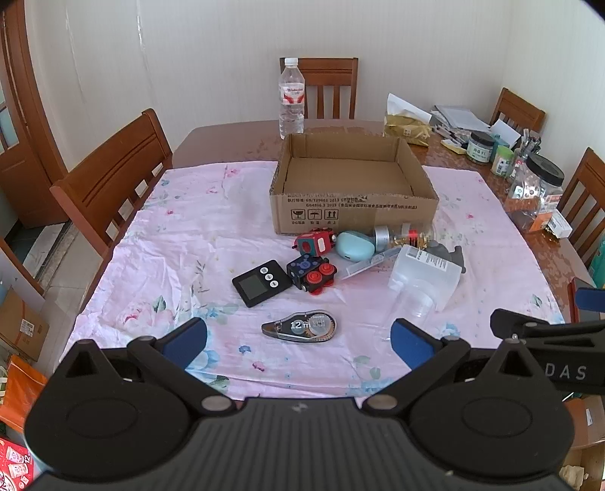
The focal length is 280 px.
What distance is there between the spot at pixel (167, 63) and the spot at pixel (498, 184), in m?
1.575
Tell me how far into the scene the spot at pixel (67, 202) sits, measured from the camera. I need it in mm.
394
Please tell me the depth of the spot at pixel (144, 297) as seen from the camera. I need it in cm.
36.0
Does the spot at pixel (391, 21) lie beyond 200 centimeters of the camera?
No
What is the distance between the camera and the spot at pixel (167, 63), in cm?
112.8
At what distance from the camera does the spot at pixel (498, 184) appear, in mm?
560
